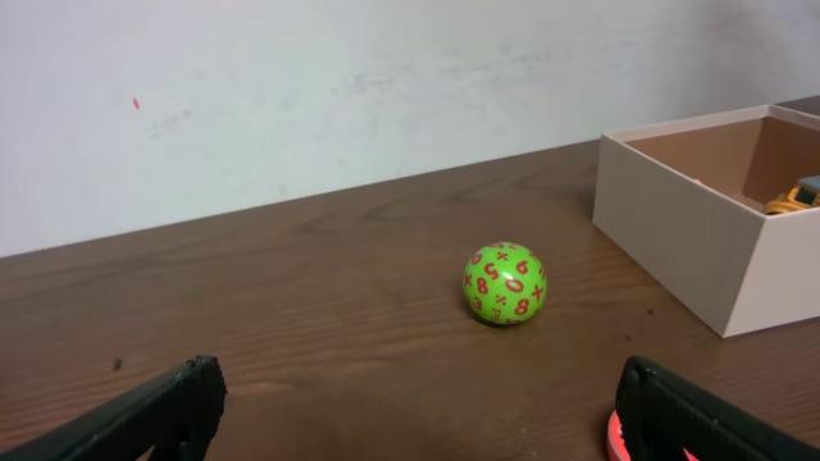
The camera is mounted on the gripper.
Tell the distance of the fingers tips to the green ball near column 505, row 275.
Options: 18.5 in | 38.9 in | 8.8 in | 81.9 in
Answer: 8.8 in
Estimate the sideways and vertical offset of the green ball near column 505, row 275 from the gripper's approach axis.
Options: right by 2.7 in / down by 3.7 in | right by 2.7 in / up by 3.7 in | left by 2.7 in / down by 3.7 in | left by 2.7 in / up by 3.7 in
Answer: right by 2.7 in / down by 3.7 in
